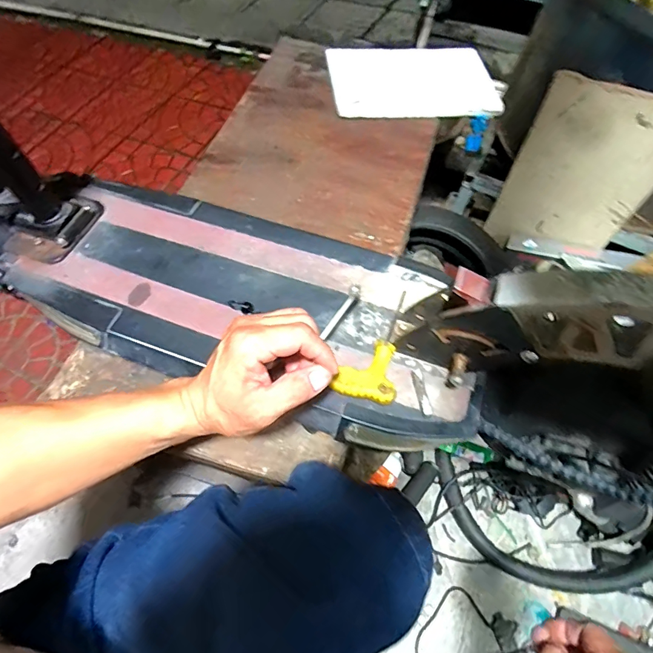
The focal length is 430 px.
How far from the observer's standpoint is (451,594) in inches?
28.45

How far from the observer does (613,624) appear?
721 mm

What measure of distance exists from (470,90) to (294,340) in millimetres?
683

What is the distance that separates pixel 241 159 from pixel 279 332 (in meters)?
0.47

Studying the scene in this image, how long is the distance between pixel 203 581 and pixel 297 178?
54.9 centimetres

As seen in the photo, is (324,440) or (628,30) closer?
(324,440)

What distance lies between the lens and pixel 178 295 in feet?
1.51

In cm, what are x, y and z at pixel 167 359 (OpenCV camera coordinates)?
(-16.1, 3.3, 43.3)

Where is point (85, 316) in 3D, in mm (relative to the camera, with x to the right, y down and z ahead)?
(-253, -10, 448)

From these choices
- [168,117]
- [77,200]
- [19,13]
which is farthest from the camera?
[19,13]

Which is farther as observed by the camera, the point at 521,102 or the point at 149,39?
the point at 149,39

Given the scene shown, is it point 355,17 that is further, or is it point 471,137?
point 355,17

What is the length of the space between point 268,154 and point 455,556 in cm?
75.4

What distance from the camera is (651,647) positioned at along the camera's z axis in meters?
0.68

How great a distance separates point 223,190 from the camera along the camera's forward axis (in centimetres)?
65.5

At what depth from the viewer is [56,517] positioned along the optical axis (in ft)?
2.45

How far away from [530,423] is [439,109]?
595mm

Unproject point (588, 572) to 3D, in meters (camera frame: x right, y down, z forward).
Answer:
(0.455, 0.427, 0.743)

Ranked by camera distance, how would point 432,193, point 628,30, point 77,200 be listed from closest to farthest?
point 77,200, point 628,30, point 432,193

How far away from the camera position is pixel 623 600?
72.5 cm

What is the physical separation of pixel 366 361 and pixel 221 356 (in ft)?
0.50

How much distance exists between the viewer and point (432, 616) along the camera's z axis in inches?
27.87

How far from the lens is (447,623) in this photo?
0.70 m
